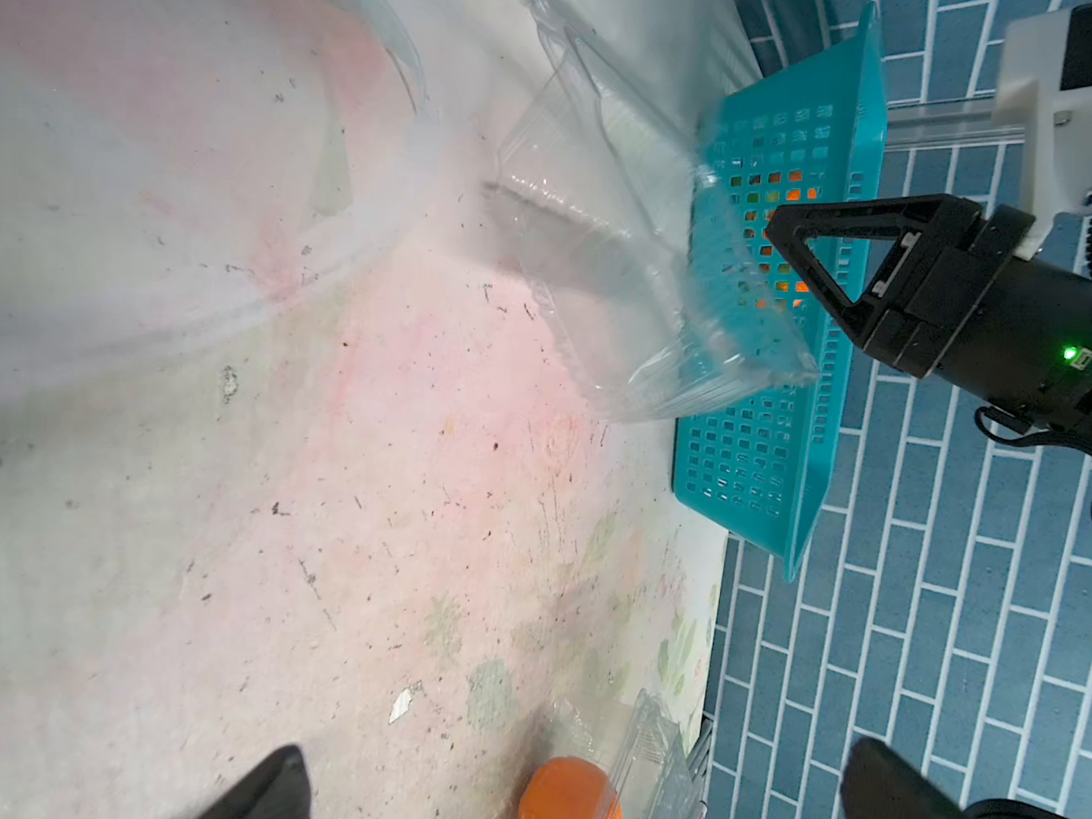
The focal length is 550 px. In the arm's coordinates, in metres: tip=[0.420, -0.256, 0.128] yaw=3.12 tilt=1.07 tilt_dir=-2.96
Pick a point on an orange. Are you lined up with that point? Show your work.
Orange: pixel (559, 805)
Going straight down, the gripper lands at: (212, 576)
Error right in the picture ≈ 0.129 m
Error up in the picture ≈ -0.188 m
Picture right, in the arm's axes = (cos(yaw), sin(yaw)) = (cos(3.12), sin(3.12)) = (-1.000, 0.022)
Picture up, in the arm's axes = (-sin(yaw), cos(yaw)) = (-0.022, -1.000)
Move = error right × picture right + error up × picture up = 0.129 × (-1.000, 0.022) + (-0.188) × (-0.022, -1.000) = (-0.125, 0.191) m
Target = tip + move = (0.420, -0.256) + (-0.125, 0.191) = (0.295, -0.065) m
Distance to move = √((-0.125)² + 0.191²) = 0.228 m
Lined up (within 0.02 m)? 0.228 ≥ 0.02, so no
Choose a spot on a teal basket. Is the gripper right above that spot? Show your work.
Teal basket: pixel (803, 128)
Going straight down, the gripper lands at: (212, 576)
Error right in the picture ≈ 0.340 m
Error up in the picture ≈ 0.153 m
Picture right, in the arm's axes = (cos(yaw), sin(yaw)) = (cos(3.12), sin(3.12)) = (-1.000, 0.022)
Picture up, in the arm's axes = (-sin(yaw), cos(yaw)) = (-0.022, -1.000)
Move = error right × picture right + error up × picture up = 0.340 × (-1.000, 0.022) + 0.153 × (-0.022, -1.000) = (-0.343, -0.146) m
Target = tip + move = (0.420, -0.256) + (-0.343, -0.146) = (0.077, -0.402) m
Distance to move = √((-0.343)² + (-0.146)²) = 0.373 m
Lined up (within 0.02 m)? 0.373 ≥ 0.02, so no
